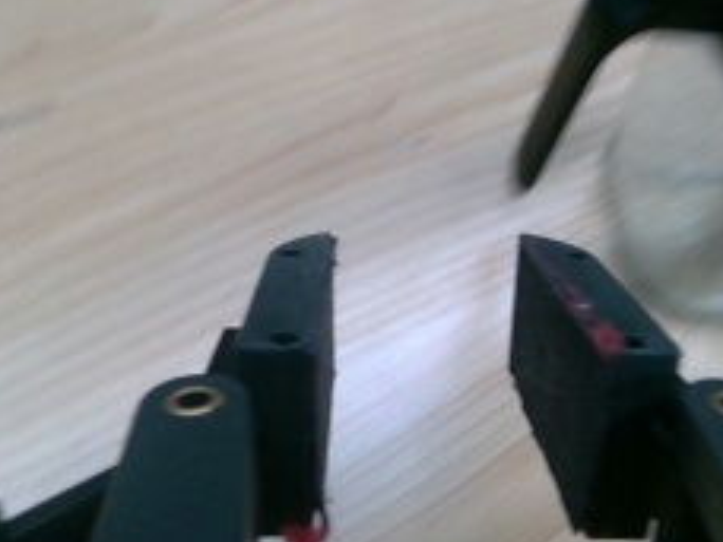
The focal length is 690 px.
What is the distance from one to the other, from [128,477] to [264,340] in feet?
0.068

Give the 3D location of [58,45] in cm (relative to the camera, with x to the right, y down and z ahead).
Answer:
(-11.1, -8.3, 24.9)

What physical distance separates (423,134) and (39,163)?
0.122 metres

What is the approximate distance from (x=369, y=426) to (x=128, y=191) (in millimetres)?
102

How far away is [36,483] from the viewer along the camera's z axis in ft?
0.482

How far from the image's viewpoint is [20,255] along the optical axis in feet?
0.610

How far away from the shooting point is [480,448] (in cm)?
15.8

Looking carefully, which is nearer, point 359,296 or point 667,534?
point 667,534

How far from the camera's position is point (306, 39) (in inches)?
10.34

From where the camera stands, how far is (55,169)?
0.208 metres

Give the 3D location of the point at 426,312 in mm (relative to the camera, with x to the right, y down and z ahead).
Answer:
(17, 11, 182)

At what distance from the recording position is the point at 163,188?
206 mm

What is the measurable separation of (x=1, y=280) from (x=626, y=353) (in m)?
0.163

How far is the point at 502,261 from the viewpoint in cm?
19.5

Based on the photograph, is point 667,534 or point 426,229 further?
point 426,229

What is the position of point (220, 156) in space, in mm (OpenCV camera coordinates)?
(-45, -36, 216)

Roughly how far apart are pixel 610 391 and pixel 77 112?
0.204 m

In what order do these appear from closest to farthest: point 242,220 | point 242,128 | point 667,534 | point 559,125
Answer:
point 667,534 → point 559,125 → point 242,220 → point 242,128

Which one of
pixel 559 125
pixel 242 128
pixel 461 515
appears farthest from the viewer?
pixel 242 128

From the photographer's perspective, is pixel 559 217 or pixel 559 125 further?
pixel 559 217

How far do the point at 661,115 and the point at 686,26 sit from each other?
4.25 inches

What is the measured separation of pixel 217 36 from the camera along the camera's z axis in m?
0.260

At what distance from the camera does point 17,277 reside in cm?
18.1
